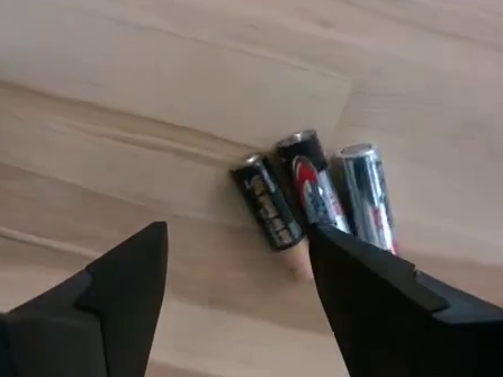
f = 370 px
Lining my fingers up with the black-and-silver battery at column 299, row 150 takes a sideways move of 20 millimetres right.
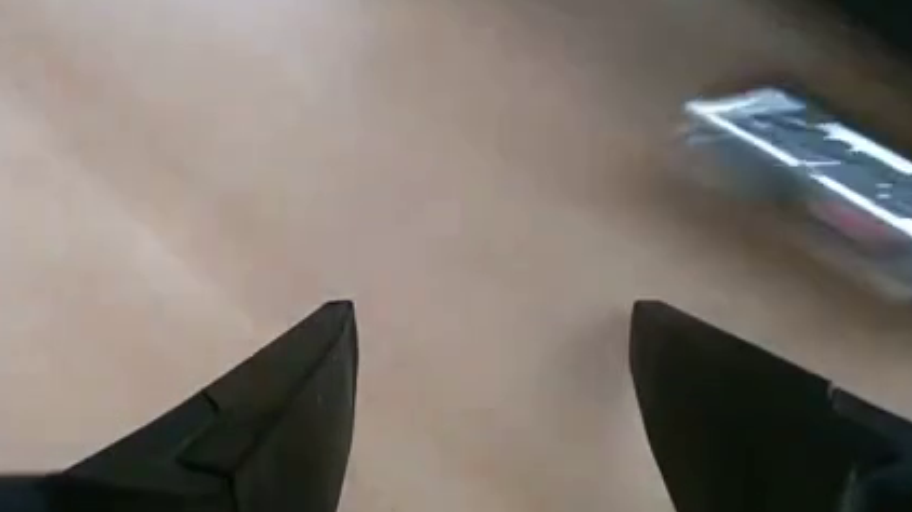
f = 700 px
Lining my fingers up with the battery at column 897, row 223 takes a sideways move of 43 millimetres right.
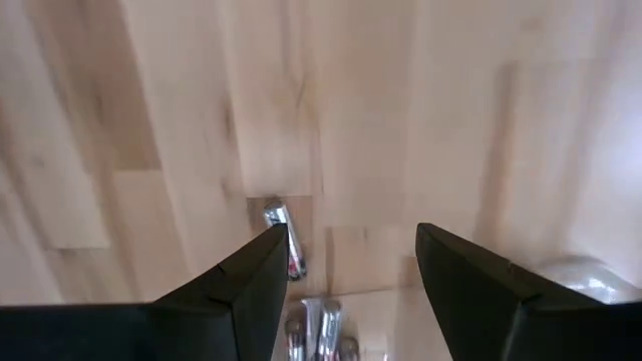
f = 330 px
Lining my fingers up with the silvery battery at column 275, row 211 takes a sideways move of 40 millimetres left.
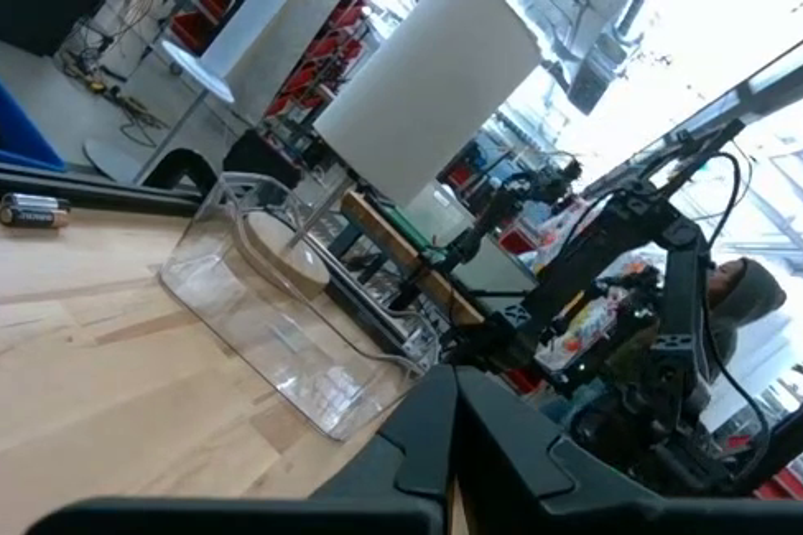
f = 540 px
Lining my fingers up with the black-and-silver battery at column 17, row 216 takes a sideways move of 289 millimetres left.
